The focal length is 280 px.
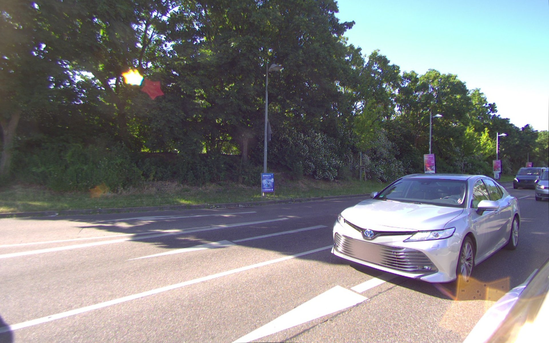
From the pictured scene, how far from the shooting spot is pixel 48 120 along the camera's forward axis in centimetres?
1463

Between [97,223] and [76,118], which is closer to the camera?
[97,223]

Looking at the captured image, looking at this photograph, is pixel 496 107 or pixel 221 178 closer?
pixel 221 178

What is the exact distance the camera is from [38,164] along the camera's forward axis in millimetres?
11756

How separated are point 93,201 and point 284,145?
1272 cm

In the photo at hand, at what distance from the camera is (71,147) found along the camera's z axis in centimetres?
1238

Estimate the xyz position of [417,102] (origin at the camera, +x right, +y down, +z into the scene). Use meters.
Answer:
(14.42, -6.25, 27.93)

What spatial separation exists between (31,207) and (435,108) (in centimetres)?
3158

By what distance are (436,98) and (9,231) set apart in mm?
33440

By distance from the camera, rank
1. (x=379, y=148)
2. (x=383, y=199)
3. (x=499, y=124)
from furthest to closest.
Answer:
(x=499, y=124)
(x=379, y=148)
(x=383, y=199)

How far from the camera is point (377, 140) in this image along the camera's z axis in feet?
87.5

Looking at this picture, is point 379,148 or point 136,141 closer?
point 136,141

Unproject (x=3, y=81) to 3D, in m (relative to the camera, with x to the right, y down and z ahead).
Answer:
(-8.91, -2.77, 9.45)

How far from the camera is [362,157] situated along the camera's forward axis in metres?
25.8

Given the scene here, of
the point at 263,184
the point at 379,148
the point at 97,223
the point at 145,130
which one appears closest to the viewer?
the point at 97,223

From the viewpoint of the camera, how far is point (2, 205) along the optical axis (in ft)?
30.2

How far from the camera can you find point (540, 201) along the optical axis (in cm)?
1389

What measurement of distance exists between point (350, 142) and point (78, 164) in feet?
67.3

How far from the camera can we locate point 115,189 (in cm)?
1215

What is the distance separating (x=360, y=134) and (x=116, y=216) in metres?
18.8

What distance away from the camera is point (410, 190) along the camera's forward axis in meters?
6.04

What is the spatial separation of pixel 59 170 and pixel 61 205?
2590 mm

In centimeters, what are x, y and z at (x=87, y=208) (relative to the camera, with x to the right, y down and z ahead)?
(-606, 129, 939)
